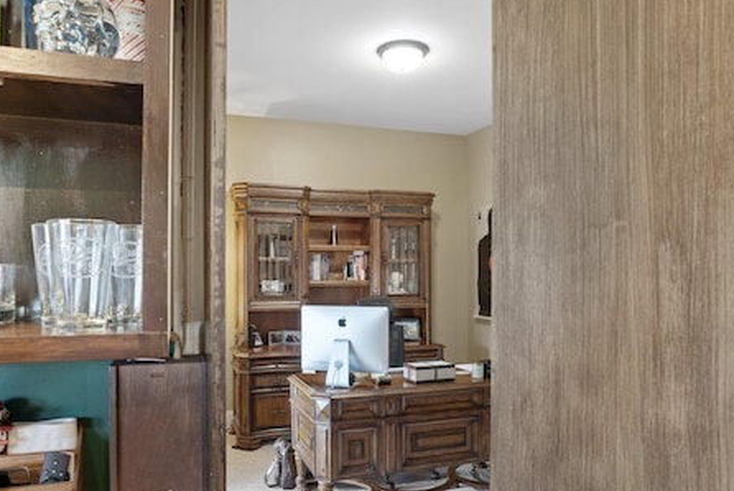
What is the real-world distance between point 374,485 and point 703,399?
288cm

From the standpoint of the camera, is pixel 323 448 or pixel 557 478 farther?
pixel 323 448

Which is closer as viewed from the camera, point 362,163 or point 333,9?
point 333,9

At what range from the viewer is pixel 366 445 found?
2.87m

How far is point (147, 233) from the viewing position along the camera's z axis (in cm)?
78

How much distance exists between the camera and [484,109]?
15.5ft

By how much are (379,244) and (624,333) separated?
4085 mm

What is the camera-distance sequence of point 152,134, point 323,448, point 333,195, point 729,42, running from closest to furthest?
point 729,42, point 152,134, point 323,448, point 333,195

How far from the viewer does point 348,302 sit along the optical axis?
199 inches

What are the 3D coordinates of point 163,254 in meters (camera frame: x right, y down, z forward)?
(-0.30, 0.01, 0.79)

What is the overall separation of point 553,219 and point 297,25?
2.68 meters

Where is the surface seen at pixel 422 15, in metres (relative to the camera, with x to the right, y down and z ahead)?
(0.30, -1.26, 3.08)

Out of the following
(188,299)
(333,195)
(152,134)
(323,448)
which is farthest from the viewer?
(333,195)

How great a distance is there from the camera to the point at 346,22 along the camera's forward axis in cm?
312

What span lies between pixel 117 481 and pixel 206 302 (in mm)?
354

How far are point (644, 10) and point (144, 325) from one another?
80 centimetres

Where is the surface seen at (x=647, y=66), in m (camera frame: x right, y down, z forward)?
(0.36, -0.23, 0.70)

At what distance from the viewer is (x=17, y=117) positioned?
102 centimetres

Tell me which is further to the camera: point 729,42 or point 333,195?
point 333,195

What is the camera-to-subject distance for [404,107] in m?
4.69

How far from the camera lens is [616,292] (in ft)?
2.43

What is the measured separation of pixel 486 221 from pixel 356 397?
280 centimetres

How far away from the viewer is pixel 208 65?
42.5 inches
